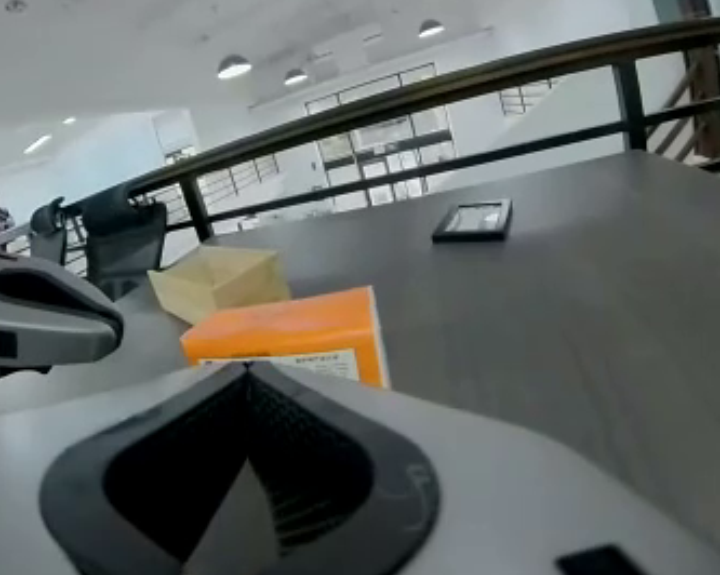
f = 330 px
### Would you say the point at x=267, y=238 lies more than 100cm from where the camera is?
no

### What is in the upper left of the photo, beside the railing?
Black office chairs

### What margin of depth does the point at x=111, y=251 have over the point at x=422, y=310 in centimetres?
approx. 64.2cm

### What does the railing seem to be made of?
Metal

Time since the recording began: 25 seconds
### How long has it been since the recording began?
25 seconds

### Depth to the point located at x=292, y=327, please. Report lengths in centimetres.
approx. 24.9cm

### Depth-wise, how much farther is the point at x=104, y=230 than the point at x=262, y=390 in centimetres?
approx. 91.2cm

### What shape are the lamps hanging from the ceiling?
Dome-shaped

